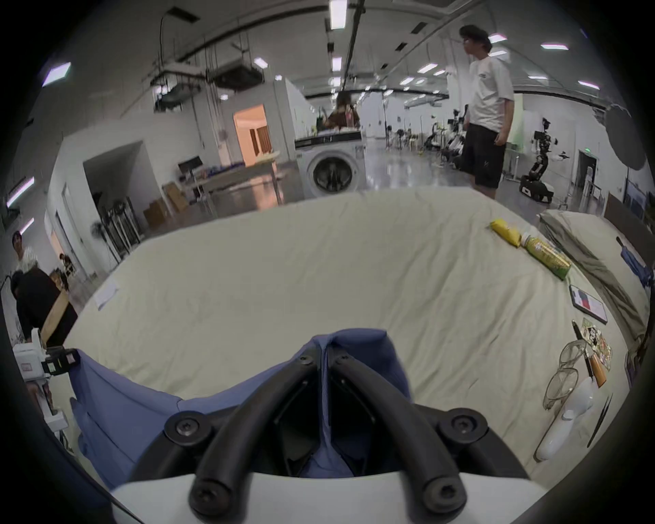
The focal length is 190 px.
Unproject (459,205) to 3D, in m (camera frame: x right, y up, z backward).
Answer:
(0.468, 0.204, -0.572)

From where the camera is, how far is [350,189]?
5.559 ft

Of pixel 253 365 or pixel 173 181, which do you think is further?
pixel 173 181

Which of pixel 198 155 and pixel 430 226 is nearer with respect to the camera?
pixel 430 226

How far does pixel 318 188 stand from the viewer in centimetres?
168.9

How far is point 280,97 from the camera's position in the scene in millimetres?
4491

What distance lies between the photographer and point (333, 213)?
0.64m

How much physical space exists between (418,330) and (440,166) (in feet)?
16.69

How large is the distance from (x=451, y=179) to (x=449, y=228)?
3.43 m

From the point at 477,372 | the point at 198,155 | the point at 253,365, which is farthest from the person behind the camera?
the point at 198,155

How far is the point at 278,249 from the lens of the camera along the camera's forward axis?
50.2 cm

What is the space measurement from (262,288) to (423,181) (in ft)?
11.56

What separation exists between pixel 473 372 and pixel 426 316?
0.387ft

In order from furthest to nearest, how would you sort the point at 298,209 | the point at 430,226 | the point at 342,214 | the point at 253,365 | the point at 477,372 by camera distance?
the point at 298,209 → the point at 342,214 → the point at 430,226 → the point at 253,365 → the point at 477,372

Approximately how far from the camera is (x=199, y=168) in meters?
4.45

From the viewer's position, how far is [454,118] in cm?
339.8

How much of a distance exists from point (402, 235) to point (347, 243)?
0.469ft

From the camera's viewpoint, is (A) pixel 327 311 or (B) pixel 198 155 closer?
(A) pixel 327 311

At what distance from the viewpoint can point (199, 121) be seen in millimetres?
4085

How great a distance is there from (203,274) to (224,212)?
3251 mm

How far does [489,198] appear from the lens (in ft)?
2.02

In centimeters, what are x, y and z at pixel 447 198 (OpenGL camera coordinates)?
(46.0, 24.6, -62.9)

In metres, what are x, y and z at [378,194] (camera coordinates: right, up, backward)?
(0.203, 0.272, -0.727)
